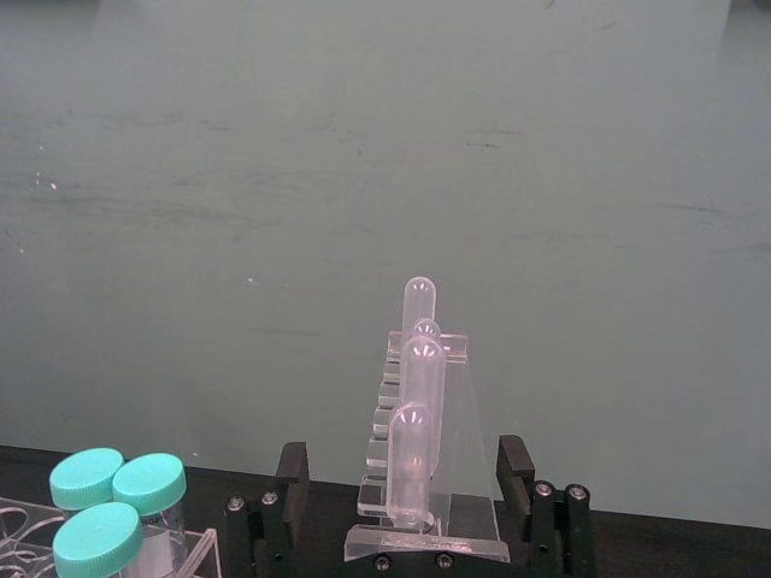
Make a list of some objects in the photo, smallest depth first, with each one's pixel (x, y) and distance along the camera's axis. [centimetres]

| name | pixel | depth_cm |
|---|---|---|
| clear plastic test tube | [411, 424] | 11.4 |
| clear plastic test tube | [423, 360] | 12.4 |
| vial with turquoise cap | [100, 541] | 20.4 |
| vial with turquoise cap | [154, 484] | 23.6 |
| vial with turquoise cap | [83, 479] | 23.8 |

